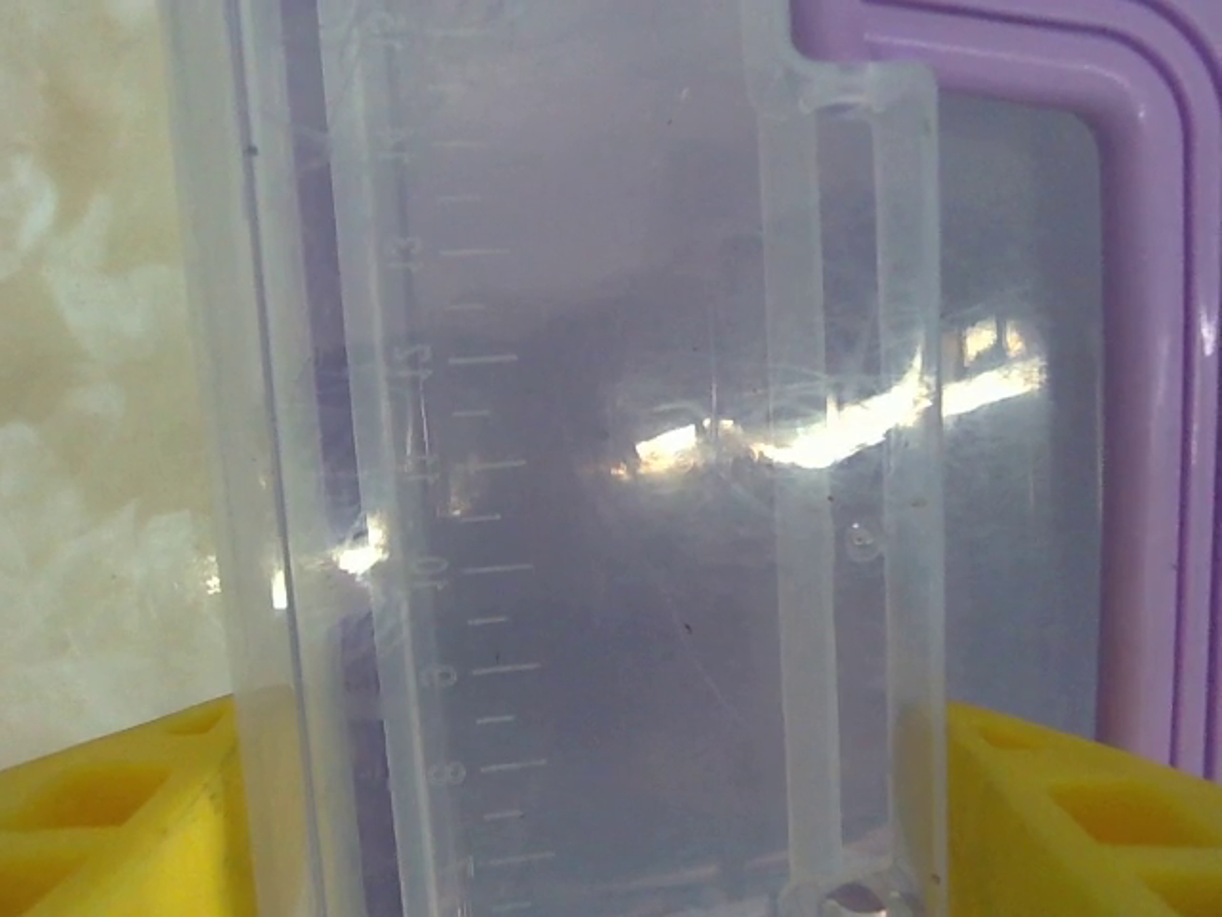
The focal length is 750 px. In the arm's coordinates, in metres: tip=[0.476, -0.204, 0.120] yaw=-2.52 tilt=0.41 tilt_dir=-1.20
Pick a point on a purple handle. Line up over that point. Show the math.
Purple handle: pixel (1152, 686)
Where the gripper would land: (560, 569)
Offset right in the picture ≈ 0.176 m
Offset up in the picture ≈ -0.038 m
Picture right, in the arm's axes = (cos(yaw), sin(yaw)) = (cos(-2.52), sin(-2.52)) = (-0.813, -0.582)
Picture up, in the arm's axes = (-sin(yaw), cos(yaw)) = (0.582, -0.813)
Move = offset right * picture right + offset up * picture up = 0.176 * (-0.813, -0.582) + (-0.038) * (0.582, -0.813) = (-0.165, -0.072) m
New position = tip + move = (0.476, -0.204) + (-0.165, -0.072) = (0.311, -0.276) m
Distance to move = sqrt((-0.165)^2 + (-0.072)^2) = 0.180 m
Already lined up (within 0.02 m)? 0.180 >= 0.02, so no
